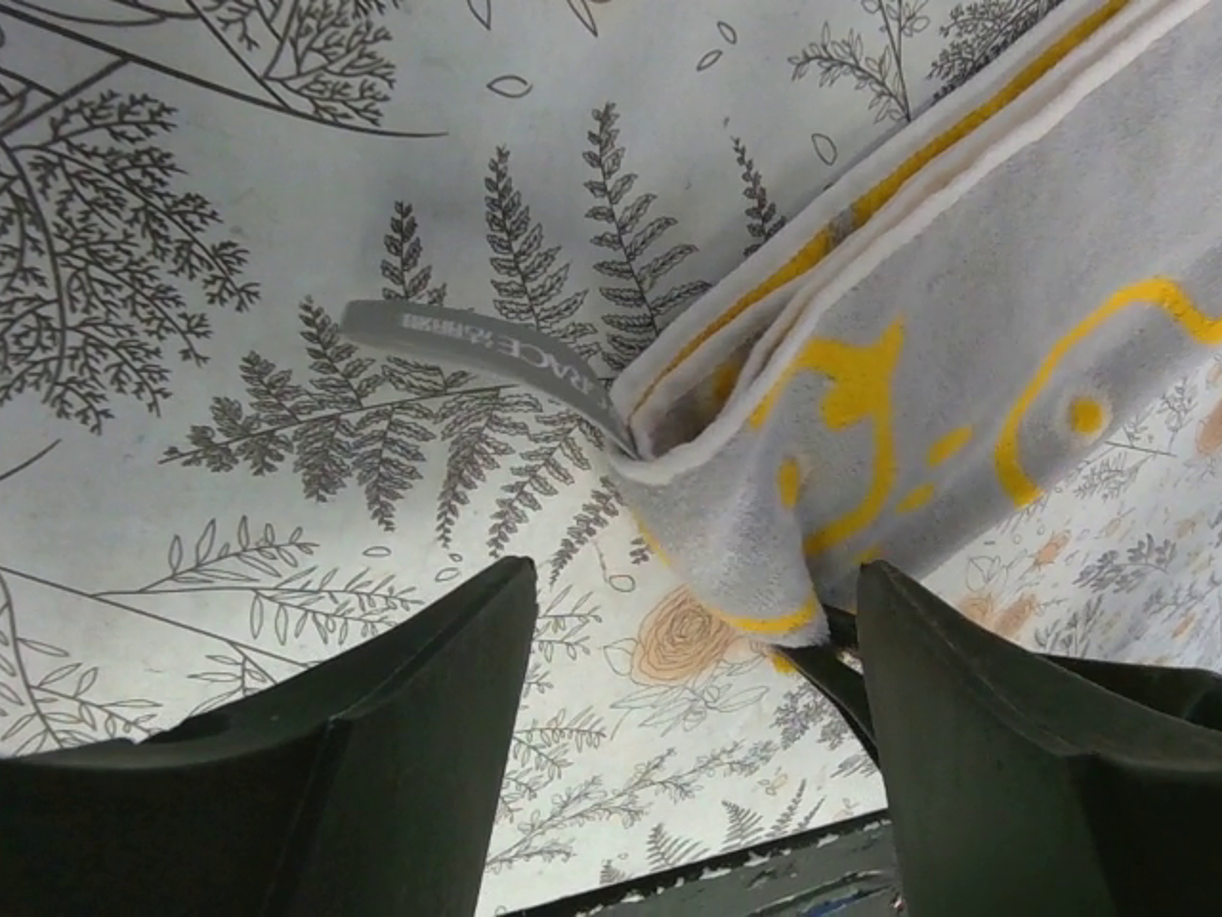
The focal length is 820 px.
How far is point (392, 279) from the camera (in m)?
0.13
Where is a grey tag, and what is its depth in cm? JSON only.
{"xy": [449, 335], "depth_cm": 13.7}
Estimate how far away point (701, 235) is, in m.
0.16
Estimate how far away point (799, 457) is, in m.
0.20
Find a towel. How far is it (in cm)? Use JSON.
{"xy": [1117, 201], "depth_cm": 21.8}
